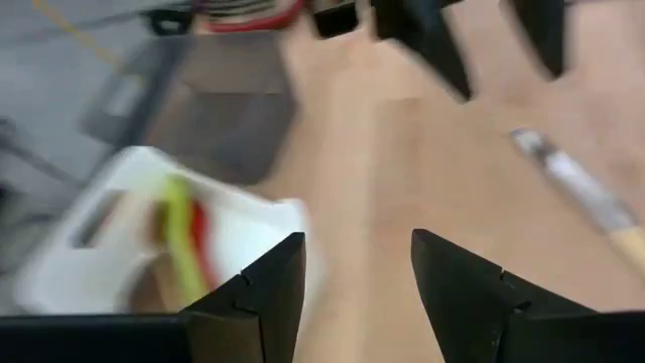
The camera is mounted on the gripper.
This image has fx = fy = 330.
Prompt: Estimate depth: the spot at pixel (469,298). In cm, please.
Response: approximately 7.0 centimeters

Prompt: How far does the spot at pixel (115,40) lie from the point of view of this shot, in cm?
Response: approximately 260.1 centimeters

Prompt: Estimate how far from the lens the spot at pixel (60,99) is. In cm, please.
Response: approximately 236.7 centimeters

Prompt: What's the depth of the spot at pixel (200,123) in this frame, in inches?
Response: approximately 15.8 inches

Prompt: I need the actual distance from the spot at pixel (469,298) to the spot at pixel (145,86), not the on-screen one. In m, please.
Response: approximately 0.418 meters

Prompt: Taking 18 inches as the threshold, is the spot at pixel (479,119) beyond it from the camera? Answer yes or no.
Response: no

